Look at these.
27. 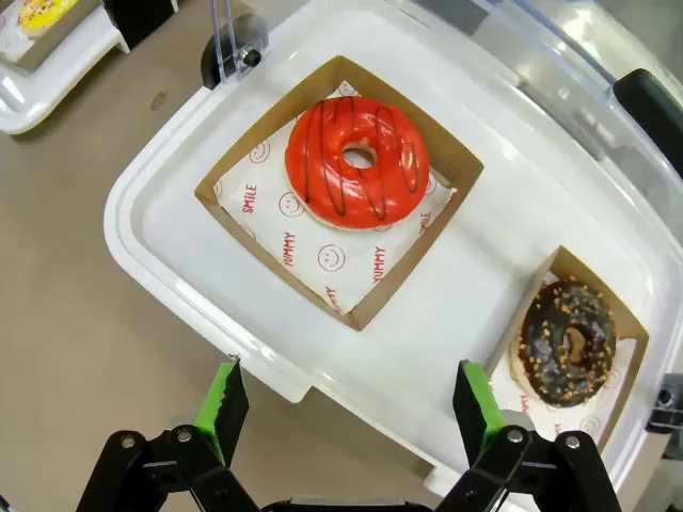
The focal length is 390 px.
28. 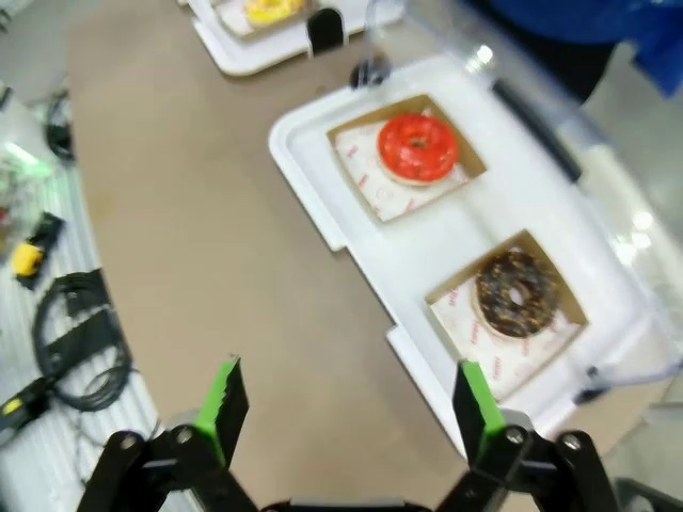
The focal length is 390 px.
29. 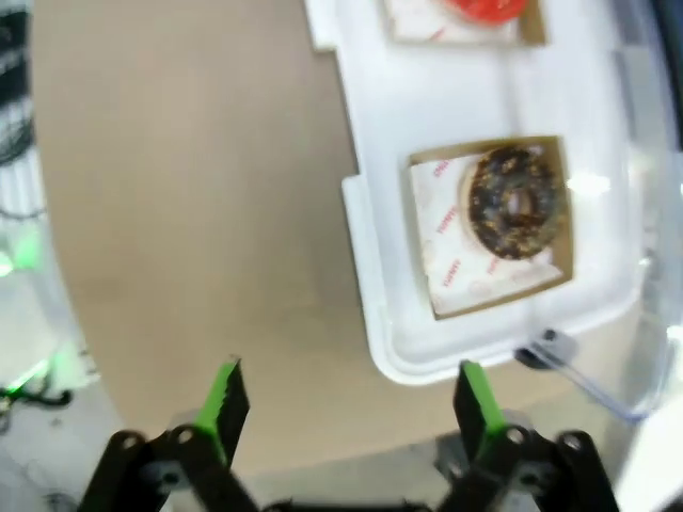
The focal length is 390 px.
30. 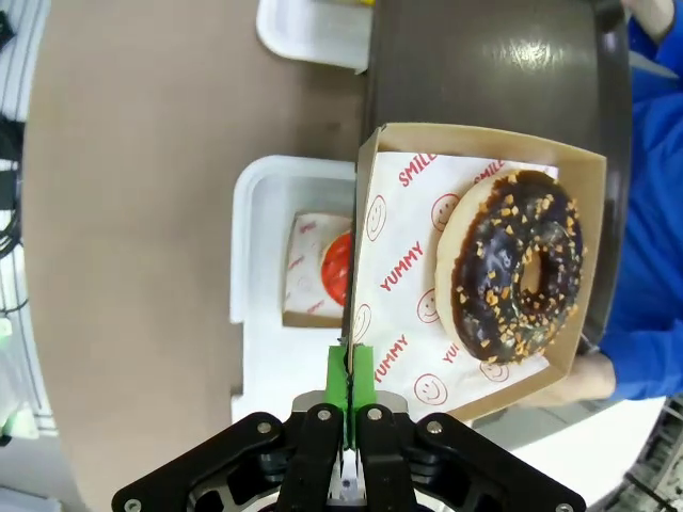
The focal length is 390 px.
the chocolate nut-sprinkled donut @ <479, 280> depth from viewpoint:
138 mm
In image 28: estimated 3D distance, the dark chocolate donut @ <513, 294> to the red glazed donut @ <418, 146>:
192 mm
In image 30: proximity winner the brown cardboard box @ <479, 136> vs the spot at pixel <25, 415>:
the brown cardboard box @ <479, 136>
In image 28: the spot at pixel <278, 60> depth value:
478 mm
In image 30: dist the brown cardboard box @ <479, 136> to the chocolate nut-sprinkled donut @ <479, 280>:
55 mm
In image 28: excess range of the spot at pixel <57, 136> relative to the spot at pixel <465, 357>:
255 mm
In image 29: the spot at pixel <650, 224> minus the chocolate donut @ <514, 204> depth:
43 mm
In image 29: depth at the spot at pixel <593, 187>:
321 mm
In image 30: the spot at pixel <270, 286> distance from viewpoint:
431 mm
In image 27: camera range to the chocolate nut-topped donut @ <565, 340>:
243 mm
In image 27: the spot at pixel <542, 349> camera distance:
227 mm
